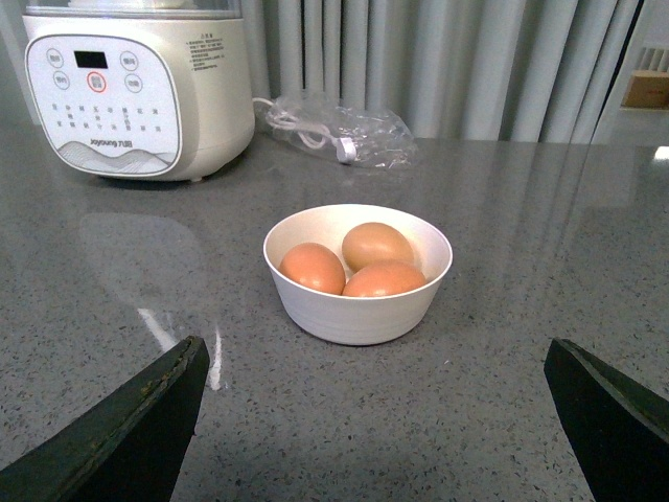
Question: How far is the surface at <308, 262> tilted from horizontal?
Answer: 9°

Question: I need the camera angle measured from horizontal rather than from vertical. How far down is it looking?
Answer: 30°

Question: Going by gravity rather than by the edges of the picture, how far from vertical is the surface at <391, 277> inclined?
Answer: 81°

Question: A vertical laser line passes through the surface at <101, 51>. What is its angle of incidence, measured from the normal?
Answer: 89°

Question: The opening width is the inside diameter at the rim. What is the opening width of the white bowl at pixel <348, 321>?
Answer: 0.112 m

